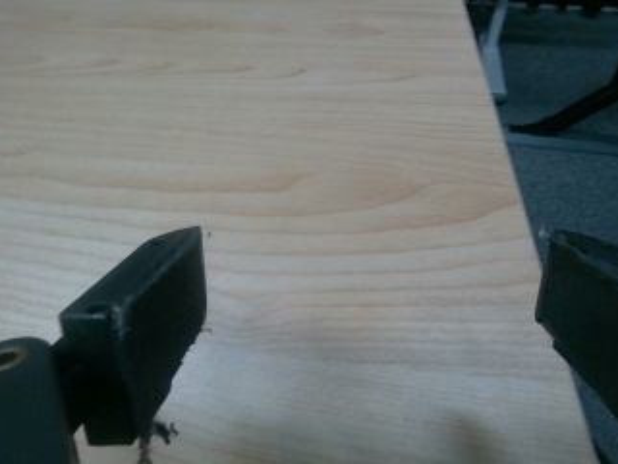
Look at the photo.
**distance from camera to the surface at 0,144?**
211 millimetres.

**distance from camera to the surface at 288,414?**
118 millimetres.

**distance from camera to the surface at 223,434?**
115 millimetres.

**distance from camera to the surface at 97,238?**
166 millimetres.

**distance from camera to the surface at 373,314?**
138 millimetres.

